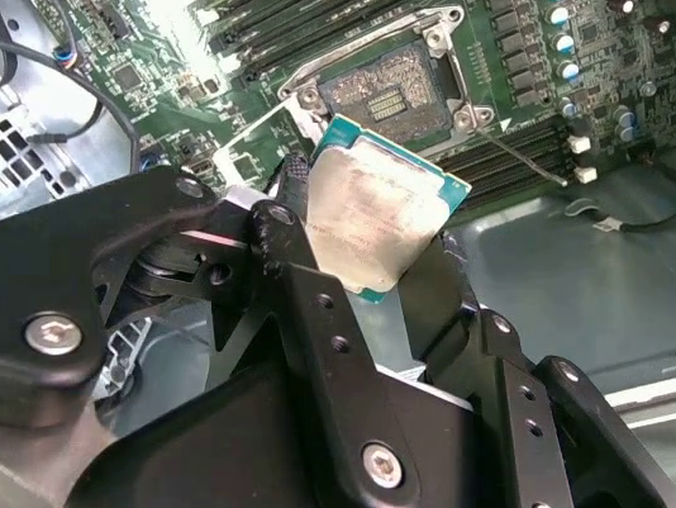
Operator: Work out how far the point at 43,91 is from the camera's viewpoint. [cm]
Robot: 28.7
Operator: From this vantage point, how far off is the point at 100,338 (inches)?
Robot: 2.5
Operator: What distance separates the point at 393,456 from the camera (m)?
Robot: 0.064
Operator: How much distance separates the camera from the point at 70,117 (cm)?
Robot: 29.5
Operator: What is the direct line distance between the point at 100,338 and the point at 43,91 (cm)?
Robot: 28.5
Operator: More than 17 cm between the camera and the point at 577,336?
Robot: yes
